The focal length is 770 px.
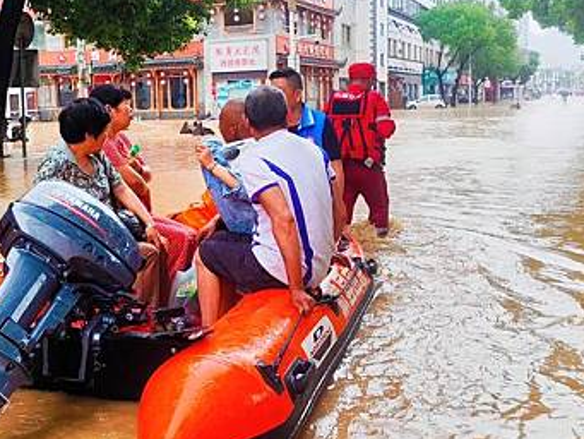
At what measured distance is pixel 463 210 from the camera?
9.92 m

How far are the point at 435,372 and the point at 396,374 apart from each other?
217 millimetres

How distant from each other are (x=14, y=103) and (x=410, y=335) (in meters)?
50.5

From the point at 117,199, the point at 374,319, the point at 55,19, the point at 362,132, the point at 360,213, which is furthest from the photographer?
the point at 55,19

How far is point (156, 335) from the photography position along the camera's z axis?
3.55 metres

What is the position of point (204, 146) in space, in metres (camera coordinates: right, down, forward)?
(-0.45, -0.37, 3.93)

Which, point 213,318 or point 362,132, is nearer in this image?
point 213,318

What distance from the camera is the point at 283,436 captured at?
3129 millimetres

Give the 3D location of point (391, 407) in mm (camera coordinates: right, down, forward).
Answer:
(479, 920, 3952)

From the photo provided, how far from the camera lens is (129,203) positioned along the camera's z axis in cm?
434

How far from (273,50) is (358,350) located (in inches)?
1464

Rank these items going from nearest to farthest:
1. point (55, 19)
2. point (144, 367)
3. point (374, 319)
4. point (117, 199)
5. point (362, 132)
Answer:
point (144, 367) < point (117, 199) < point (374, 319) < point (362, 132) < point (55, 19)

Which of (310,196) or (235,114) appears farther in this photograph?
(235,114)

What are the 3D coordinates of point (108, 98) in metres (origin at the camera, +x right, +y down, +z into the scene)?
(-1.19, -0.78, 4.88)

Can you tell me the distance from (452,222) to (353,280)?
4.25 meters

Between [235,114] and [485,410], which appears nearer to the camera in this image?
[485,410]

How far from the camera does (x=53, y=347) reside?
349 cm

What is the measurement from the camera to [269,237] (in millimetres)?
3697

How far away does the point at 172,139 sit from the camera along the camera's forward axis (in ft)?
83.8

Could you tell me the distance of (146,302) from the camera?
4.25 metres

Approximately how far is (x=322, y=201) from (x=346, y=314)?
0.99 metres

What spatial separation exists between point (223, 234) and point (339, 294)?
0.99 meters

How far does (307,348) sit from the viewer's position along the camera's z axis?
3.61 meters
